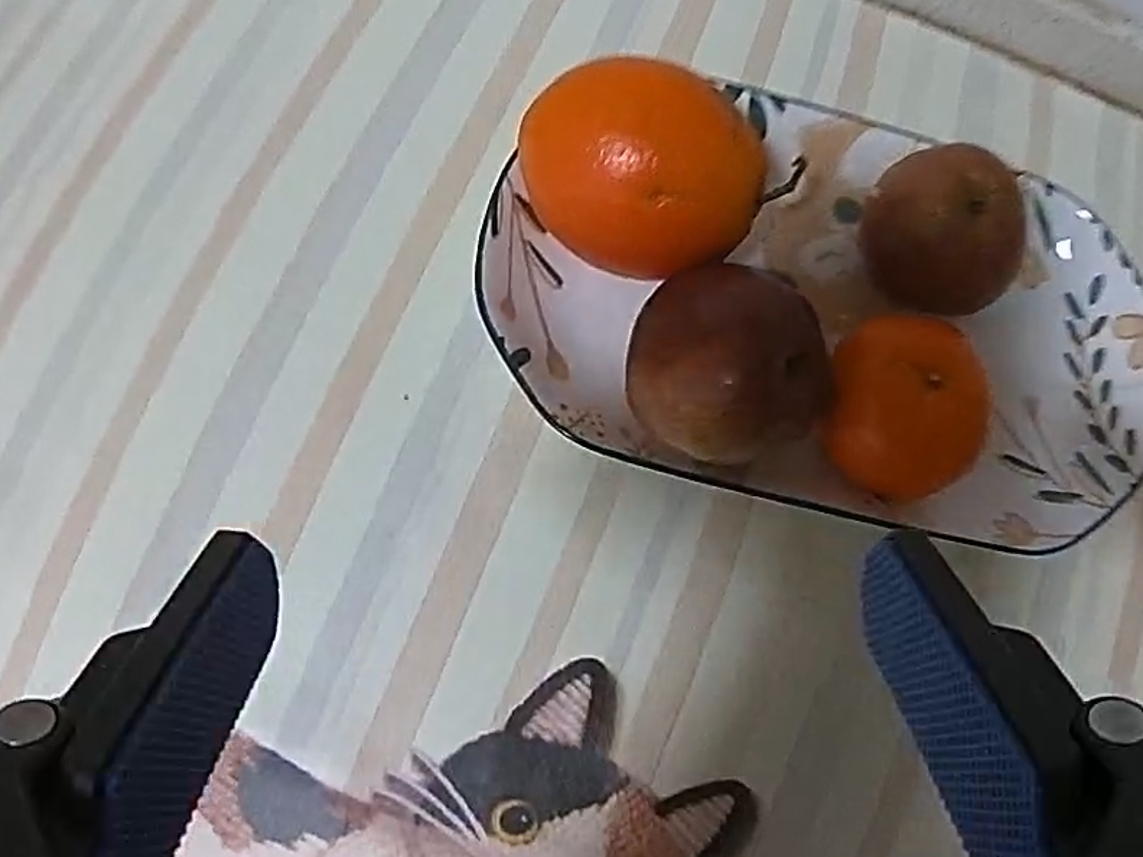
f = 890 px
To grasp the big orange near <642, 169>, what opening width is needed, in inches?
I'd say 3.1 inches.

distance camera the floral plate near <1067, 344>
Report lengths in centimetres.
It's about 31.3 centimetres away.

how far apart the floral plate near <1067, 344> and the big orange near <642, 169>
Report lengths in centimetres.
19.3 centimetres or so.

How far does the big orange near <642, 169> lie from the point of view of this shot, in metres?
Close to 0.263 metres.

